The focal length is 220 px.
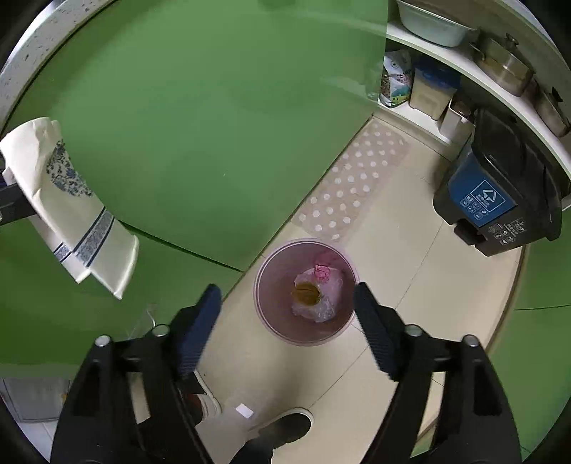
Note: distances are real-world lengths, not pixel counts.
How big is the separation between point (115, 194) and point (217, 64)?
191mm

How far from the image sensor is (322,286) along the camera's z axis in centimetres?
55.8

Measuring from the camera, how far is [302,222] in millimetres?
748

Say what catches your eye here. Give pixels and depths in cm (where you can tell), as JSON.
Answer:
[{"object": "tiled floor", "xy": [410, 286], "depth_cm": 61.9}, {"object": "clear plastic bag", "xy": [318, 293]}, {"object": "green cabinet door", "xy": [214, 125], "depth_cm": 25.8}]

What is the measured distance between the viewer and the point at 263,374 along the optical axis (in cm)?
61.6

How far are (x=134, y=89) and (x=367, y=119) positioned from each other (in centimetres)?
83.8

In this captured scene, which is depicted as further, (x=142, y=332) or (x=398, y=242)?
(x=398, y=242)

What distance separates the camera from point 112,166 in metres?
0.170

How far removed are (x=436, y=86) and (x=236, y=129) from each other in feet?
2.482

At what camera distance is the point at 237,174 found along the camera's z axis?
37.1cm

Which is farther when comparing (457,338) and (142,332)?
(457,338)

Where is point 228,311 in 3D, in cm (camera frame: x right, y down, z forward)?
(-19.4, 27.3, 69.9)

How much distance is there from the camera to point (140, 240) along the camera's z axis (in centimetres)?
26.1

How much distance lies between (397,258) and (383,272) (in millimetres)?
70

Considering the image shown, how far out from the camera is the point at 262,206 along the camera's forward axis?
0.520 m

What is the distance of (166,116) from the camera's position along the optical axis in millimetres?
192

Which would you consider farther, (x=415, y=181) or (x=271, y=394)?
(x=415, y=181)

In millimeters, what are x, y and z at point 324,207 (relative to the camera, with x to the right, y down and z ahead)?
(135, -81, 750)
